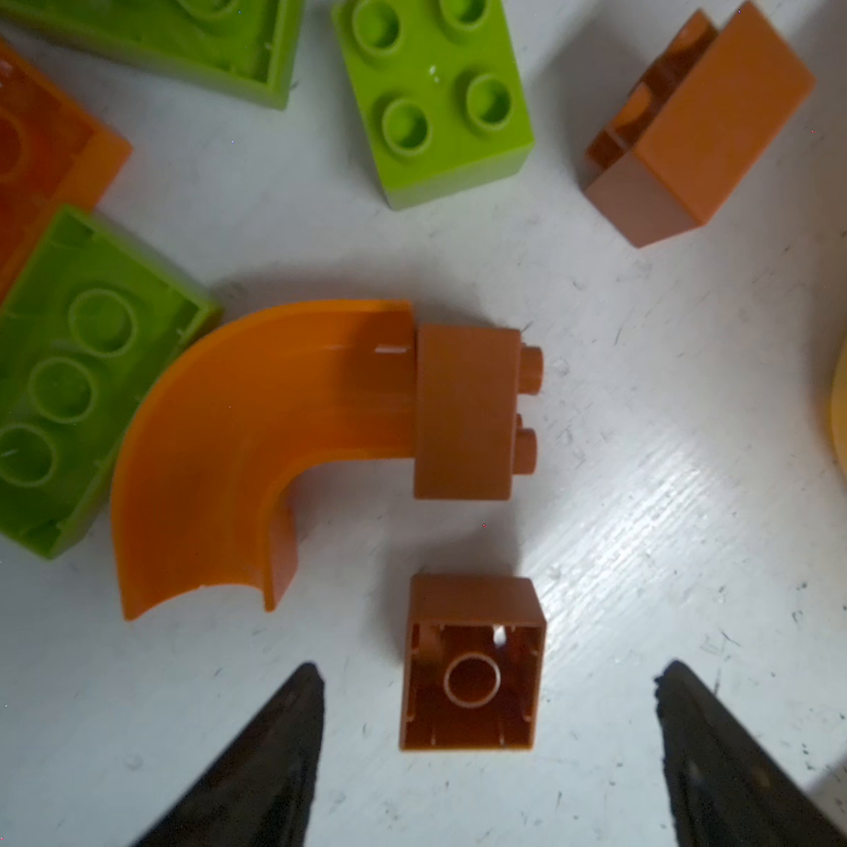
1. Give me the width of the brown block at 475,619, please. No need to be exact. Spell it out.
Three centimetres.
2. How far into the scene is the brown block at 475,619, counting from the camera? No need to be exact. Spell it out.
Eleven centimetres.
